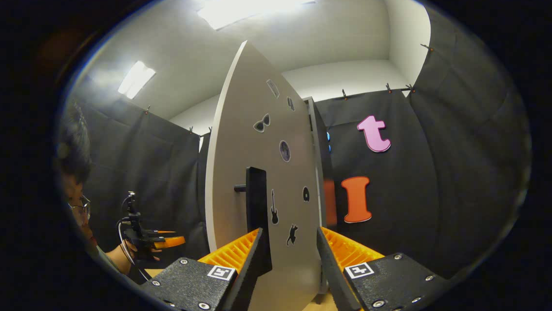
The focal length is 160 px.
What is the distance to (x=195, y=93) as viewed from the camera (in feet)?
7.79

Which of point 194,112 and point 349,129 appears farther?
point 194,112

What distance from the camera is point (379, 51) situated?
149.7 cm

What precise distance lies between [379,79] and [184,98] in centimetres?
331.0

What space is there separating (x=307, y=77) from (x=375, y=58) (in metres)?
1.27

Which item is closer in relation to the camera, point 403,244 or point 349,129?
point 403,244

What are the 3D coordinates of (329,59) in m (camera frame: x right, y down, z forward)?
(0.787, -1.698, 1.902)

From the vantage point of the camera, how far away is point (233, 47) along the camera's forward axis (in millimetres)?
1579

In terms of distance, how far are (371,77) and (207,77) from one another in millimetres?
2471

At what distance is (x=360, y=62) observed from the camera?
5.763 feet

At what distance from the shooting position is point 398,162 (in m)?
0.73

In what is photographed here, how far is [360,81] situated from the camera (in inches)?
65.08

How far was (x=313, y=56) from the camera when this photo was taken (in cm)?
186.5

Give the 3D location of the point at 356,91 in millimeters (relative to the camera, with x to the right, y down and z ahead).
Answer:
(1002, -925, 1626)

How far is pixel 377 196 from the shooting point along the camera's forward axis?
2.435 feet

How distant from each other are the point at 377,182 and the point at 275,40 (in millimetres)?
2189

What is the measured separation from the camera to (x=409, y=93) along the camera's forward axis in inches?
30.41

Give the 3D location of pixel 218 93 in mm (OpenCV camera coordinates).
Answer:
(-1079, -1277, 2517)

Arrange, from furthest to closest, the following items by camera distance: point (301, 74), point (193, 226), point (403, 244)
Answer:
point (301, 74)
point (193, 226)
point (403, 244)

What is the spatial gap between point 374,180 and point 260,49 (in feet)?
7.35

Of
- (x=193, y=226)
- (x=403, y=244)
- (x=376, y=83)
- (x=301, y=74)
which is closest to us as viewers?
(x=403, y=244)

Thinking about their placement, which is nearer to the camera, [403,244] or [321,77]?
[403,244]

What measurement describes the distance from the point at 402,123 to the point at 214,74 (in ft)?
8.33
